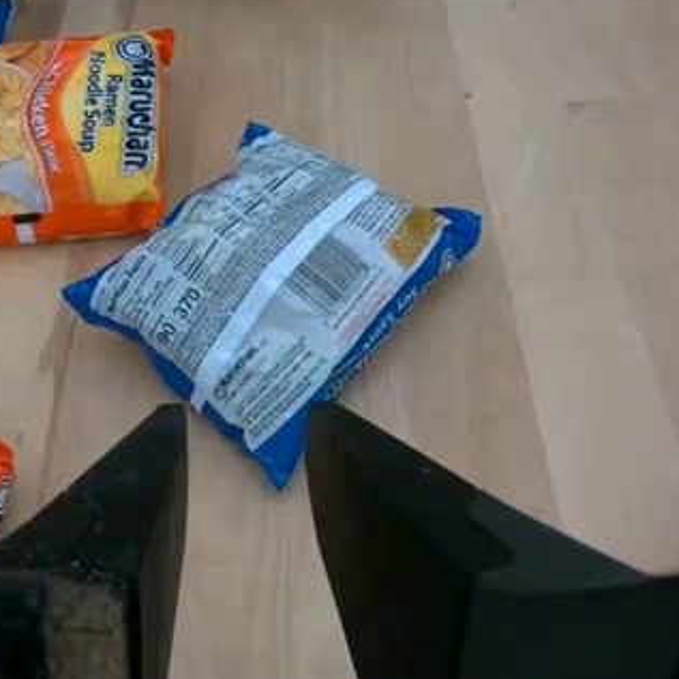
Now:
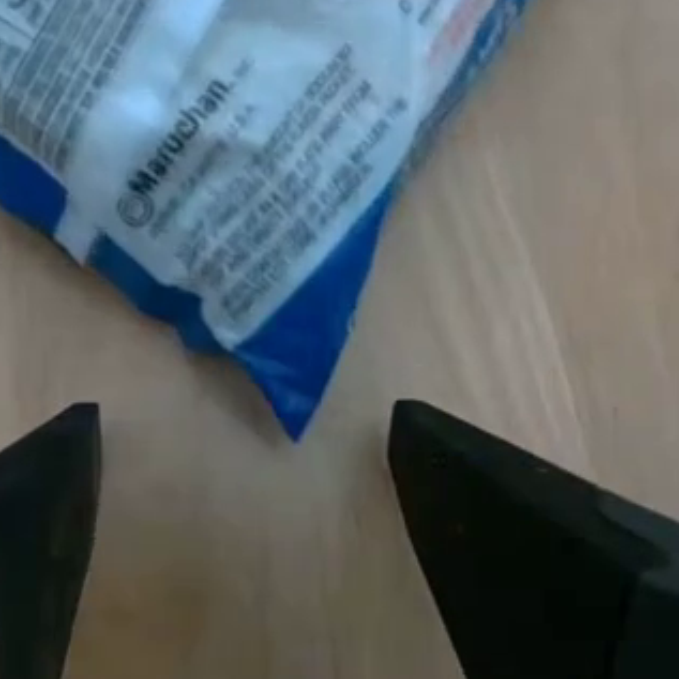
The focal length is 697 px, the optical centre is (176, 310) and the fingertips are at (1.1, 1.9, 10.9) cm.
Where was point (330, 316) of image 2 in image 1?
[294, 440]
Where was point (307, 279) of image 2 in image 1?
[283, 424]
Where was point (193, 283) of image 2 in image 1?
[241, 424]
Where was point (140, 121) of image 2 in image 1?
[223, 360]
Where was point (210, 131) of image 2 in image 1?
[248, 366]
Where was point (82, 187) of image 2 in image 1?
[201, 383]
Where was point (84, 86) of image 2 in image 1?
[204, 347]
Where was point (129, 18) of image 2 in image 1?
[222, 324]
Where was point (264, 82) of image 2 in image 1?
[270, 349]
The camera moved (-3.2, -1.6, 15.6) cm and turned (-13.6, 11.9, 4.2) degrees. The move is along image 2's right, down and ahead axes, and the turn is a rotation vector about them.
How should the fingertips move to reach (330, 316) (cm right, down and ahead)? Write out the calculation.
In image 1: (294, 440)
Lens distortion: small
Without the rotation = (294, 440) rotated by (13.6, -11.9, -4.2) degrees = (150, 269)
Parallax in x = 150 − 330 = -180 px
Pixels from centre = 150 − 176 = -26 px
Depth = (focal length × move right − pixels from centre × move ahead) / parallax = (697 × (-3.2) − (-26) × 15.6) / (-180) = (-2230.4 − (-405.6)) / (-180) = -1824.8 / (-180) = 10.1 cm
Right of the camera = (x − centre x) × depth / focal length = (330 − 176) × 10.1 / 697 = 2.2 cm
Down from the camera = (y − centre y) × depth / focal length = (316 − 310) × 10.1 / 697 = 0.1 cm
From the fingertips = (right, down, depth) − fingertips = (2.2, 0.1, 10.1) − (1.1, 1.9, 10.9) = (1.1, -1.8, -0.8) cm
Between the fingers? no
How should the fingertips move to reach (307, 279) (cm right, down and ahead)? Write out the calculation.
In image 1: (283, 424)
Lens distortion: small
Without the rotation = (283, 424) rotated by (13.6, -11.9, -4.2) degrees = (138, 254)
Parallax in x = 138 − 307 = -169 px
Pixels from centre = 138 − 176 = -38 px
Depth = (focal length × move right − pixels from centre × move ahead) / parallax = (697 × (-3.2) − (-38) × 15.6) / (-169) = (-2230.4 − (-592.8)) / (-169) = -1637.6 / (-169) = 9.7 cm
Right of the camera = (x − centre x) × depth / focal length = (307 − 176) × 9.7 / 697 = 1.8 cm
Down from the camera = (y − centre y) × depth / focal length = (279 − 310) × 9.7 / 697 = -0.4 cm
From the fingertips = (right, down, depth) − fingertips = (1.8, -0.4, 9.7) − (1.1, 1.9, 10.9) = (0.7, -2.3, -1.2) cm
Between the fingers? no
